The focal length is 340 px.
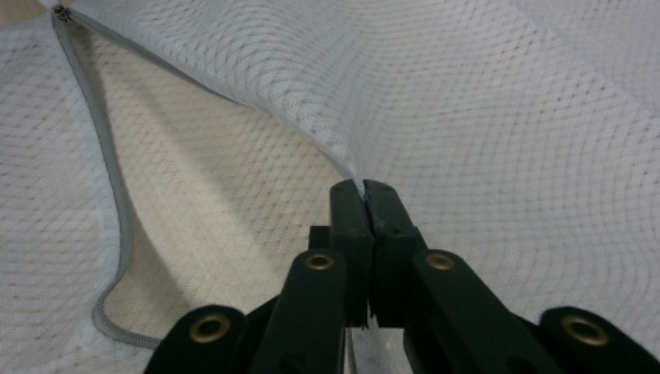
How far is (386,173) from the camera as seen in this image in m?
0.184

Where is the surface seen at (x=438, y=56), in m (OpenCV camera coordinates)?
(0.070, -0.084, 0.217)

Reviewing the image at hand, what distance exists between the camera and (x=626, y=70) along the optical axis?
0.693ft

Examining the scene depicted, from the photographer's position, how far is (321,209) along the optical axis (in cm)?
16.8

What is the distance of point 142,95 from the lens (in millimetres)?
198

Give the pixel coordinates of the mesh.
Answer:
(467, 117)

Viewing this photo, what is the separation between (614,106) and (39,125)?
32.3cm

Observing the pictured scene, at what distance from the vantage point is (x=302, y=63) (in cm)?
16.9

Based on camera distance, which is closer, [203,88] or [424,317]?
[424,317]

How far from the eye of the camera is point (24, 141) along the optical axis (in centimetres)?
18.2

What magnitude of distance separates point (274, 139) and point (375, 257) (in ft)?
0.381

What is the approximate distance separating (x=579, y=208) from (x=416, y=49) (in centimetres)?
13.5

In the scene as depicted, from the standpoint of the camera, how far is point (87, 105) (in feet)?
0.629

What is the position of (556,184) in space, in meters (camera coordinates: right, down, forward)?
(0.129, -0.001, 0.191)

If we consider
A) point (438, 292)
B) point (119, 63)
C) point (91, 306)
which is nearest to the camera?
point (438, 292)

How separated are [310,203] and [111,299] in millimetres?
106

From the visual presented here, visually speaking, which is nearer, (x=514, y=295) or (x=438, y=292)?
(x=438, y=292)

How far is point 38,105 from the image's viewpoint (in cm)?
18.6
